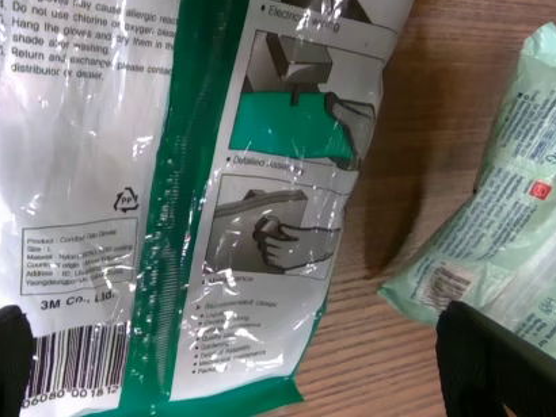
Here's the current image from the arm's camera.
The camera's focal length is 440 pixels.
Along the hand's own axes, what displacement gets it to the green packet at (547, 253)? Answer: 0.111 meters to the right / 0.021 meters down / 0.056 meters forward
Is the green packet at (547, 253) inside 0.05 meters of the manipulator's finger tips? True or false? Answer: false
